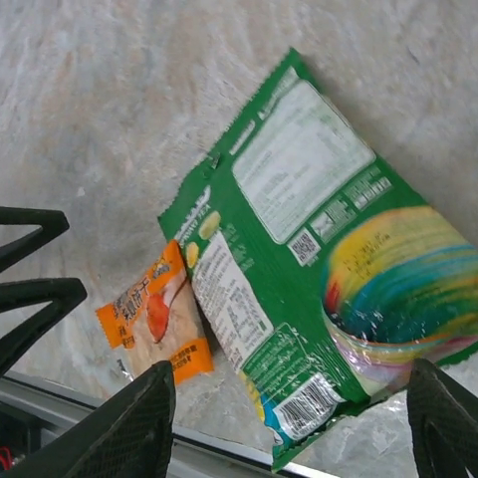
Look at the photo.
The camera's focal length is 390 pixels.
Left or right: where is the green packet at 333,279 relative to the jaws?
right
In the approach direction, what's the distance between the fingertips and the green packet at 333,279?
62 mm
